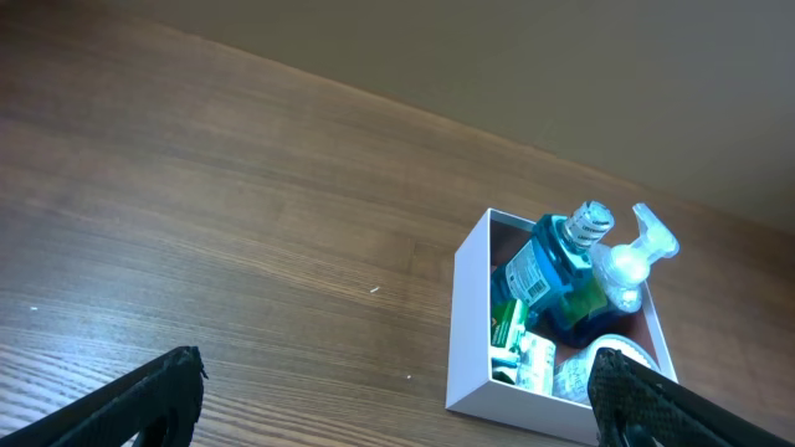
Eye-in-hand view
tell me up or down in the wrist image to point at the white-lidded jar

down

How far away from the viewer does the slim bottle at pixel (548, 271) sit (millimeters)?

387

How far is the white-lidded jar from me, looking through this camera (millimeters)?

382

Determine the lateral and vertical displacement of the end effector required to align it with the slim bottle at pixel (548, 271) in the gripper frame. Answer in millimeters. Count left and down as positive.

[-144, 138]

